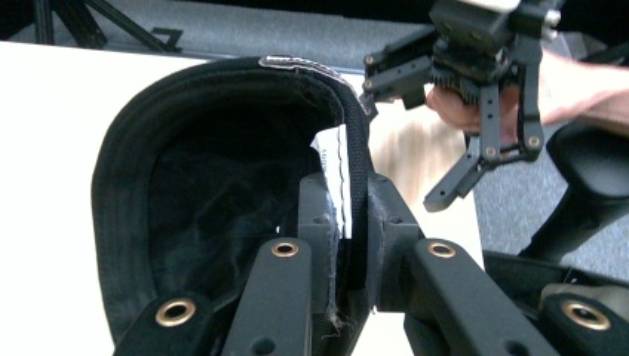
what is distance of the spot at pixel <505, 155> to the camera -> Roughly 0.193 m.
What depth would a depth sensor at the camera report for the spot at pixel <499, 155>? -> Roughly 0.189 m.
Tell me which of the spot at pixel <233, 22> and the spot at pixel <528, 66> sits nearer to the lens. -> The spot at pixel <528, 66>.
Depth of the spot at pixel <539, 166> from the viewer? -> Roughly 1.161 m.
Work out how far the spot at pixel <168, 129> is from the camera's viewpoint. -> Roughly 0.164 m.
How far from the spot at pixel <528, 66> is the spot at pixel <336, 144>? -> Roughly 0.162 m.
